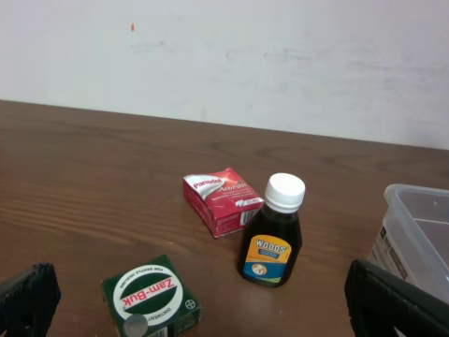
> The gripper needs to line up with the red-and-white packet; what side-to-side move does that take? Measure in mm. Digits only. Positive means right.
+30
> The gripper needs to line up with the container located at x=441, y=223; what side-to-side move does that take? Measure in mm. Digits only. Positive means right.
+234
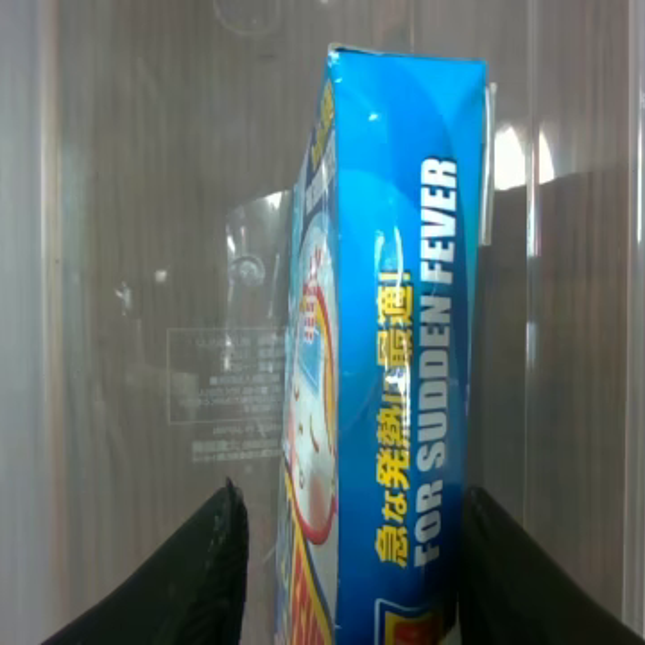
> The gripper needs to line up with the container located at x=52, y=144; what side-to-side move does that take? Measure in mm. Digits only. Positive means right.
-88
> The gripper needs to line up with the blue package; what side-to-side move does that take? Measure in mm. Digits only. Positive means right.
+5
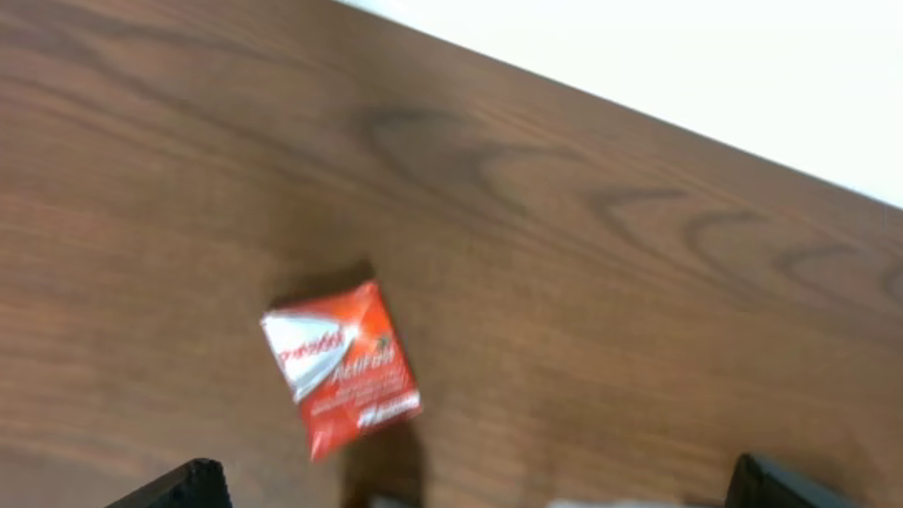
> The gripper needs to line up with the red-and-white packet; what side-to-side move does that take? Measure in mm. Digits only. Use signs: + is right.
-79
